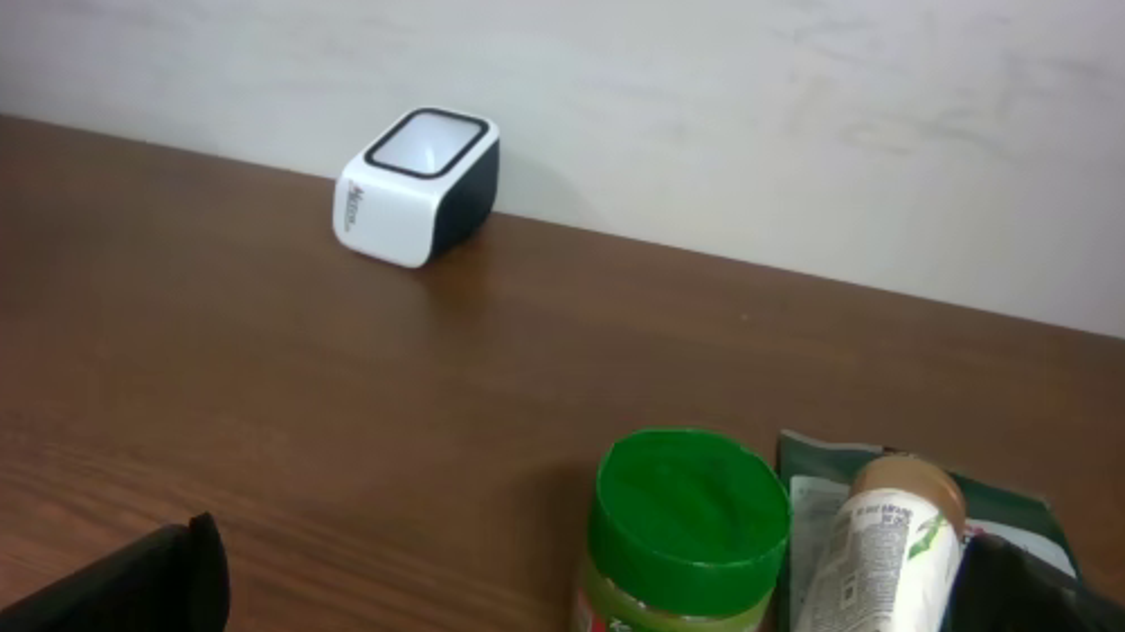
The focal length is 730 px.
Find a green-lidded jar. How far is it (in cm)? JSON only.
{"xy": [691, 502], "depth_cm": 23.7}
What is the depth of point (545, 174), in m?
0.643
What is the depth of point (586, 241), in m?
0.629
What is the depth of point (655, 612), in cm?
22.7
